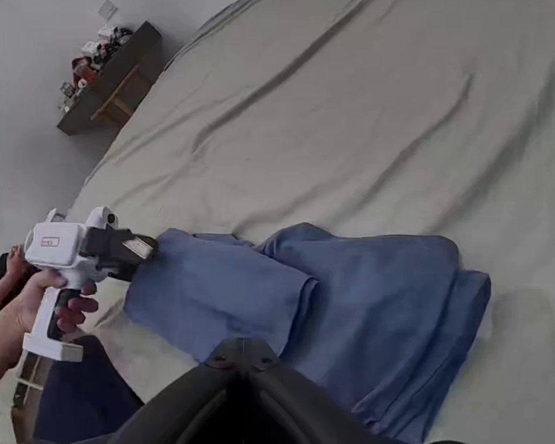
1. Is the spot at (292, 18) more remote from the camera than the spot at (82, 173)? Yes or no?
no
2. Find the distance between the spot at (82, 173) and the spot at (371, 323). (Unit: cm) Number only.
243.5
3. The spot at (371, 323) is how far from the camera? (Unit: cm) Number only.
20.8
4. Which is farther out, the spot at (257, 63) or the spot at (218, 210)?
spot at (257, 63)
